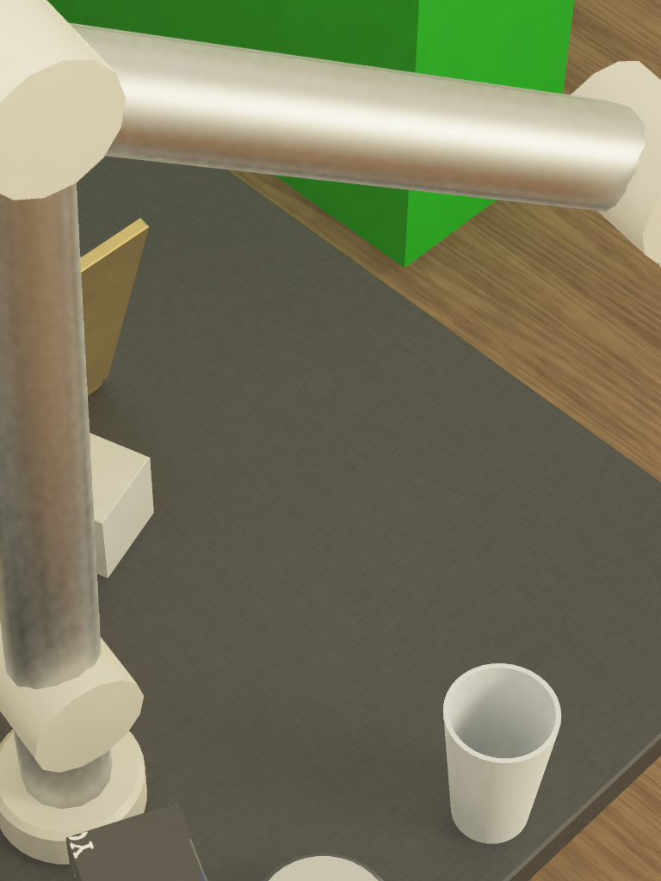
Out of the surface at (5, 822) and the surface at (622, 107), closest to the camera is the surface at (622, 107).
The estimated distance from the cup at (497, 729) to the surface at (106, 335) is 1.2 feet.
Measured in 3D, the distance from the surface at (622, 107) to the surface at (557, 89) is 4.8 feet.
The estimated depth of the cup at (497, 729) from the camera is 4.6 feet.
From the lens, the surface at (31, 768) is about 4.4 feet away.
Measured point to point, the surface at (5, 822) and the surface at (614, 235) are 4.6 feet apart.
